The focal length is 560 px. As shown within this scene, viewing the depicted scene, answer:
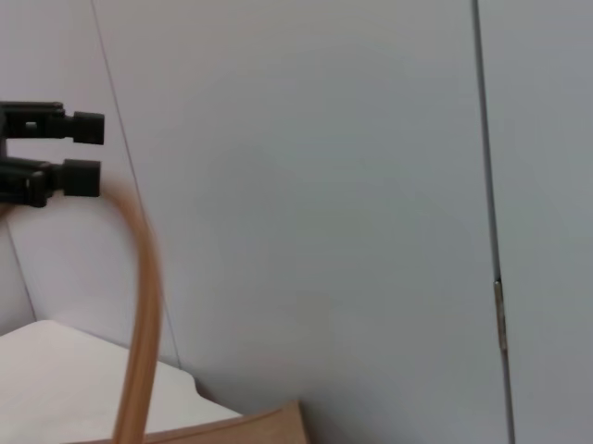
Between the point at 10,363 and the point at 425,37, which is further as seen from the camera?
the point at 10,363

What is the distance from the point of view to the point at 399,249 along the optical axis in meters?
0.426

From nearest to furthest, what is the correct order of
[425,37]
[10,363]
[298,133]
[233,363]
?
[425,37] < [298,133] < [233,363] < [10,363]

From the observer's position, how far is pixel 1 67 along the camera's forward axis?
76.6 cm

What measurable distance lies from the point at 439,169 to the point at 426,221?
1.59 inches

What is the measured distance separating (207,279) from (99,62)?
262 millimetres

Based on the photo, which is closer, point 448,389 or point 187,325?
point 448,389

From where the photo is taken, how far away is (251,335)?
579 mm

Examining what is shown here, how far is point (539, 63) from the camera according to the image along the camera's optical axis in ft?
1.043

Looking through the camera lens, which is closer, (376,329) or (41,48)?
(376,329)

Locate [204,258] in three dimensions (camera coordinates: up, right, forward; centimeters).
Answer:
(-3.7, -10.5, 59.6)

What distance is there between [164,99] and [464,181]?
322 mm

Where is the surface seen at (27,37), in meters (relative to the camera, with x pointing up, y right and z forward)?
(0.229, -0.337, 0.694)

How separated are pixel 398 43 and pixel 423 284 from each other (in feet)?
0.570

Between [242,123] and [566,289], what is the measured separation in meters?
0.293

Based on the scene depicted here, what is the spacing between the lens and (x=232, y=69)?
1.592 feet

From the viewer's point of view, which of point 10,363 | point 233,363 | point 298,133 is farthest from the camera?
point 10,363

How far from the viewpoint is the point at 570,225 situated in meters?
0.331

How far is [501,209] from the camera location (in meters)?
0.359

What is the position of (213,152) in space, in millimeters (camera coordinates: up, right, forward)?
(68, -85, 534)

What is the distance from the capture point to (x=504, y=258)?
1.206 feet

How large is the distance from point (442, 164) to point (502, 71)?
0.071 meters

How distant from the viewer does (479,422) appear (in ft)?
1.392
